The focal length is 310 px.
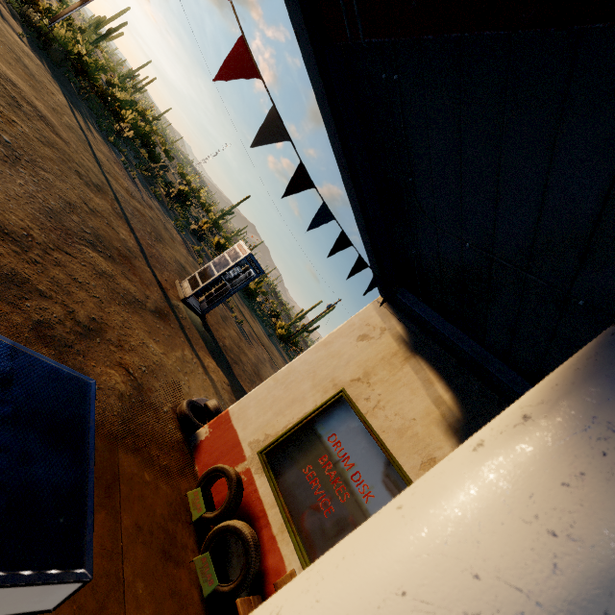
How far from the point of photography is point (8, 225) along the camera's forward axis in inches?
173

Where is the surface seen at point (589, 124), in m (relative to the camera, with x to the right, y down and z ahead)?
(1.42, -0.92, 1.55)

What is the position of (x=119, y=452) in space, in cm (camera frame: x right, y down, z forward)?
(-220, 169, 360)

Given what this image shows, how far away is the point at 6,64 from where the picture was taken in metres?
8.91

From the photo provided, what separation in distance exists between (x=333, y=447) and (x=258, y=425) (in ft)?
4.10

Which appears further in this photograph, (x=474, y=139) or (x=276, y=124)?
(x=276, y=124)

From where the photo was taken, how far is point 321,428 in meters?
4.43

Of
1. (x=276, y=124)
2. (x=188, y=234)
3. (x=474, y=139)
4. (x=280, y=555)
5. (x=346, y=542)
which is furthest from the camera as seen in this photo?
(x=188, y=234)

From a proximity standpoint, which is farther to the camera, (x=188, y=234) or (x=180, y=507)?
(x=188, y=234)

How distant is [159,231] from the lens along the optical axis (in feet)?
46.0

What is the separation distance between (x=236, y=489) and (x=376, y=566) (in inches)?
166

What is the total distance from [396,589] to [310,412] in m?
4.36

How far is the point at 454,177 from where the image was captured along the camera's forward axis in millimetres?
2566

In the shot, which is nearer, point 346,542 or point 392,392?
point 346,542

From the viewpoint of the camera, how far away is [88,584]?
2420 mm

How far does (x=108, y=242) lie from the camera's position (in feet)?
24.5

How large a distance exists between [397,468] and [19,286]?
5.22 meters

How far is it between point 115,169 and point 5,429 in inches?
638

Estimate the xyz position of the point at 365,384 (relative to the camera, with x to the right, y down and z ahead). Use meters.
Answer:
(0.85, 1.13, 4.51)

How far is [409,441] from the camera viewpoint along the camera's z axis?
3.85 m

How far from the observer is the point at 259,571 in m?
3.63

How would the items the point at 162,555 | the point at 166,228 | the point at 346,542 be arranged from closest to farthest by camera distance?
the point at 346,542, the point at 162,555, the point at 166,228

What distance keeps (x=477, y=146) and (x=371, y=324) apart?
10.6ft
